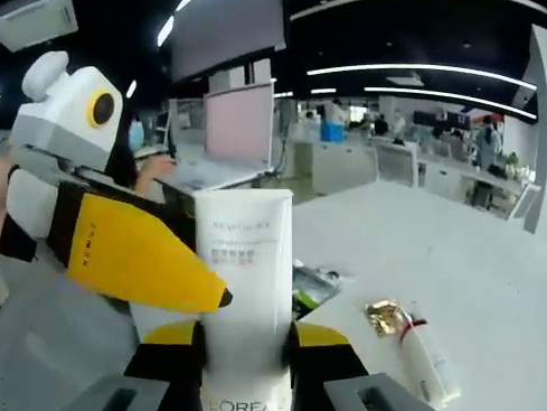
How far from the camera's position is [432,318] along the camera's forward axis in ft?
0.944

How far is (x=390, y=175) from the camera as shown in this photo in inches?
74.66

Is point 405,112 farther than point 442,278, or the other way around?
point 405,112

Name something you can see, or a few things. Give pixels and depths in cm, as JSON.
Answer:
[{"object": "tube", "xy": [244, 319], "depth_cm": 9.3}]

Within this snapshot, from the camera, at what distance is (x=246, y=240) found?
0.094 metres

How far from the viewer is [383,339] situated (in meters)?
0.267

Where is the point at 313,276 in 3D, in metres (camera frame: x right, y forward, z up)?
(0.075, 0.414, -0.127)

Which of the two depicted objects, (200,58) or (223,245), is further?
(200,58)

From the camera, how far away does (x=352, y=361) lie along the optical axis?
69 mm

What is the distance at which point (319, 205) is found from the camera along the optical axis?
2.565 ft

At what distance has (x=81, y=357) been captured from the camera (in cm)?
19.3

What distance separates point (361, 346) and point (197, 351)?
0.270 m

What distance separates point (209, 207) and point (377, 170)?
7.183ft

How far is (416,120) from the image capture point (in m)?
4.311

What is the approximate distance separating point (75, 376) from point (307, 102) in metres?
5.333

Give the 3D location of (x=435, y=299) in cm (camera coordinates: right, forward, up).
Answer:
(29.7, 32.7, -15.9)

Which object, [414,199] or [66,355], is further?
[414,199]

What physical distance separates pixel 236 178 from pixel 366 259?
1.197 ft
